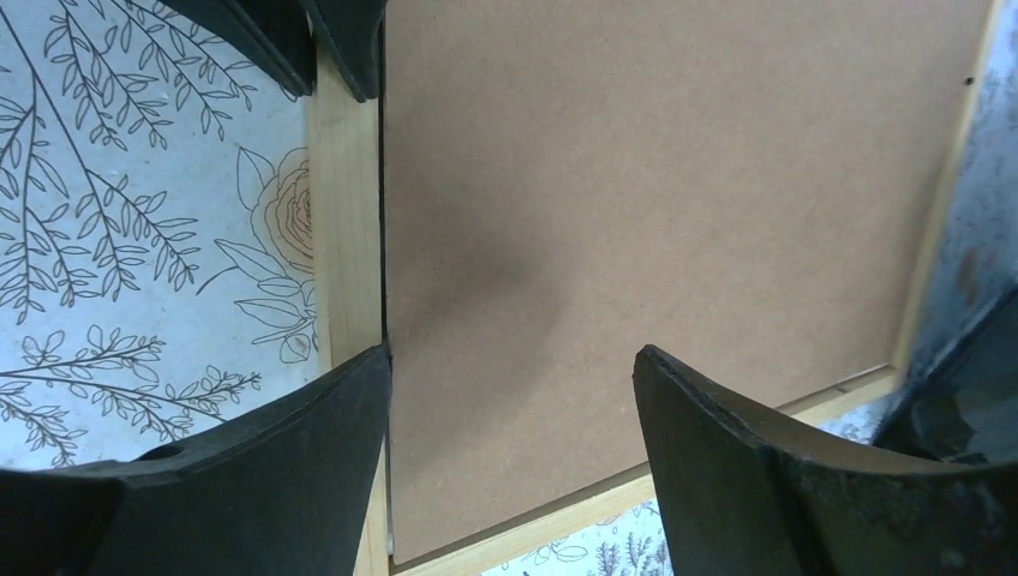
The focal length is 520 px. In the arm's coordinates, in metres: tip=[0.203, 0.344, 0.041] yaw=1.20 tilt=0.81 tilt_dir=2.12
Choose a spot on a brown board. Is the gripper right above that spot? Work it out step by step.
Brown board: at (666, 156)
Where the gripper would land: (465, 330)
Offset right in the picture ≈ 0.088 m
Offset up in the picture ≈ 0.056 m
Picture right, in the arm's axes = (cos(yaw), sin(yaw)) = (cos(1.20), sin(1.20)) = (0.362, 0.932)
Picture up, in the arm's axes = (-sin(yaw), cos(yaw)) = (-0.932, 0.362)
Move = offset right × picture right + offset up × picture up = 0.088 × (0.362, 0.932) + 0.056 × (-0.932, 0.362) = (-0.020, 0.102) m
Goal = tip + move = (0.203, 0.344) + (-0.020, 0.102) = (0.183, 0.446) m
Distance to move = √((-0.020)² + 0.102²) = 0.104 m
Lined up (within 0.02 m)? 0.104 ≥ 0.02, so no
